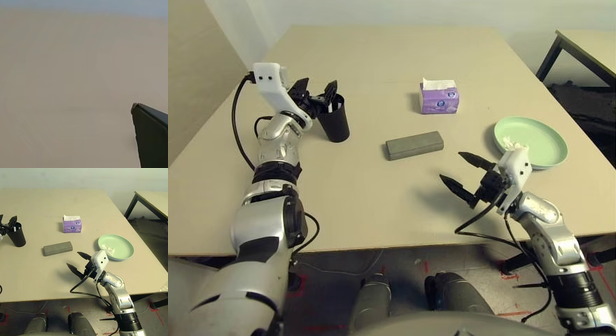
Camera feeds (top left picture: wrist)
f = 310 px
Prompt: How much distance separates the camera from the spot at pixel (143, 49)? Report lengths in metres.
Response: It's roughly 0.758m from the lens.

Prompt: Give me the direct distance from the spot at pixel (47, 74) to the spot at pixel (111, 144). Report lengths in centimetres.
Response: roughly 19.8cm

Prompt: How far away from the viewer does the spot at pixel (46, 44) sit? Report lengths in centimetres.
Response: Looks like 67.4cm.

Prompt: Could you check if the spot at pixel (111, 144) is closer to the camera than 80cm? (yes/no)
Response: yes

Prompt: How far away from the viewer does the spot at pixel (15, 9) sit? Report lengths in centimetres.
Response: Roughly 88.7cm from the viewpoint.

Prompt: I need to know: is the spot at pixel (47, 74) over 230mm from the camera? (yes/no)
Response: yes

